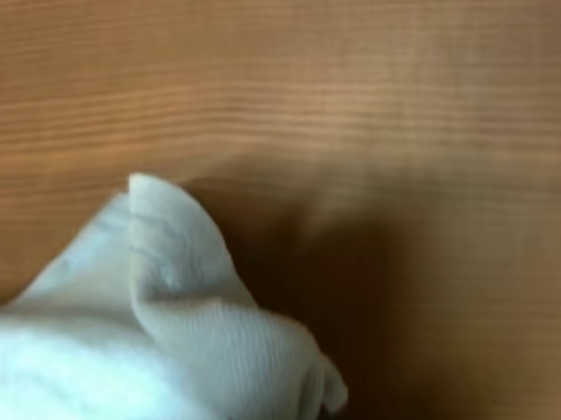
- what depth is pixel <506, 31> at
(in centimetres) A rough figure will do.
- Somewhere near 18 centimetres.
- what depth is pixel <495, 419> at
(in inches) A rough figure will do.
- 7 inches, roughly.
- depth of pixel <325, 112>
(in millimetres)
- Somewhere near 189 millimetres.
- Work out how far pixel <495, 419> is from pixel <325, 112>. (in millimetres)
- 124 millimetres
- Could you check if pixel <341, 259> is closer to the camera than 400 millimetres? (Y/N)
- Y
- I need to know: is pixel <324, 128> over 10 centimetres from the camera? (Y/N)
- Y
